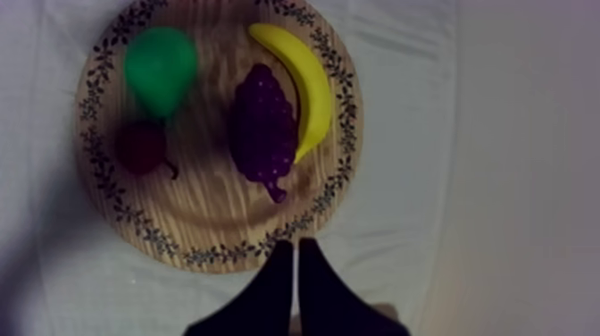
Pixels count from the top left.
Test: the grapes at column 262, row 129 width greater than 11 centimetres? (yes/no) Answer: no
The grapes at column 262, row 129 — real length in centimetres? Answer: 11.6 centimetres
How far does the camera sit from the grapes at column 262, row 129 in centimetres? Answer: 30.8 centimetres
